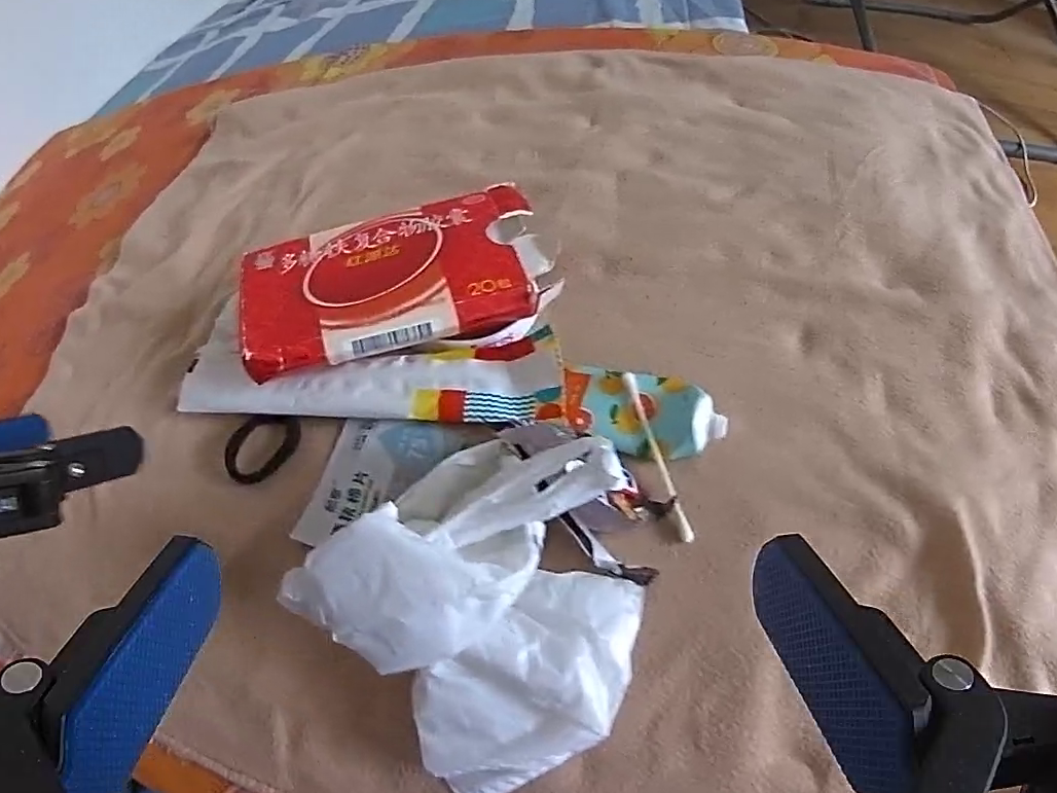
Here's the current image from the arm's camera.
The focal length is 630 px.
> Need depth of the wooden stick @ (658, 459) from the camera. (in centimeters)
24.5
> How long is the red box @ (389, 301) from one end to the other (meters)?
0.137
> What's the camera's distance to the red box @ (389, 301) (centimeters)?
28.1
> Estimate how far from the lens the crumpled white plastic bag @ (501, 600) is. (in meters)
0.180
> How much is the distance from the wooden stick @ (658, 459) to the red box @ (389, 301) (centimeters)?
13.5
